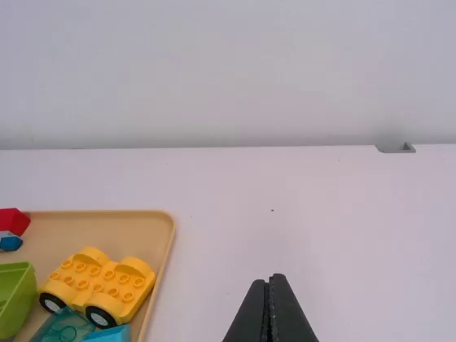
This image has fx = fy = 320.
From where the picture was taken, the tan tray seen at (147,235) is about 37.3 cm away.
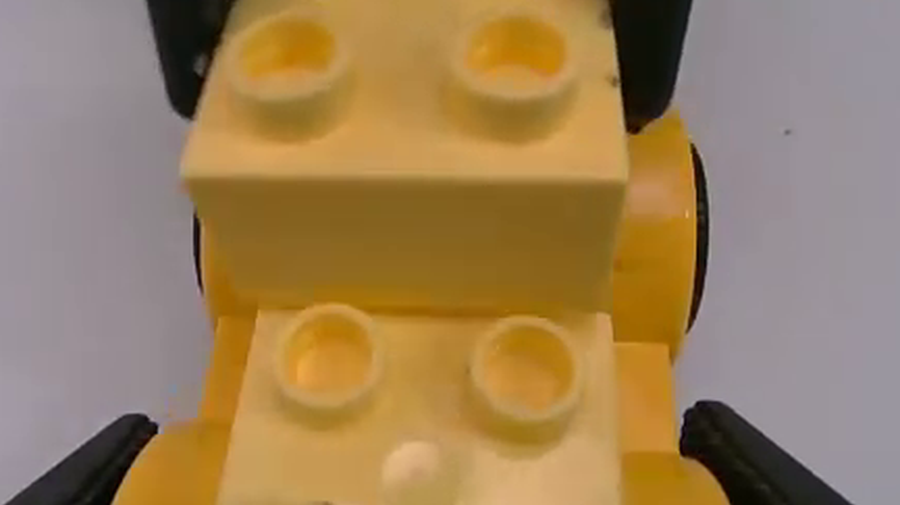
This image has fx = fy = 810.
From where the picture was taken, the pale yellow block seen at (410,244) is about 6.9 cm away.
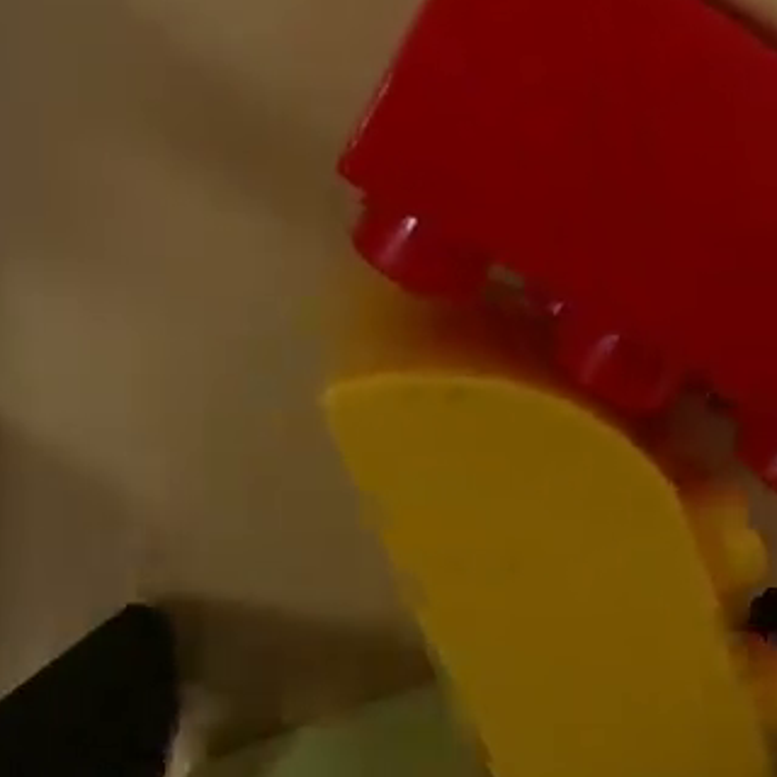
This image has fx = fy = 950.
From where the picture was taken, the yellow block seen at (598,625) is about 7.1 cm away.
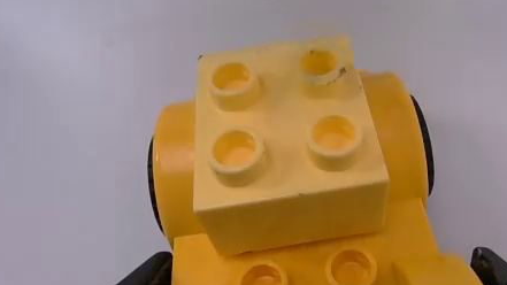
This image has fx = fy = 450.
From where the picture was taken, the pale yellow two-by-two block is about 7.9 cm away.
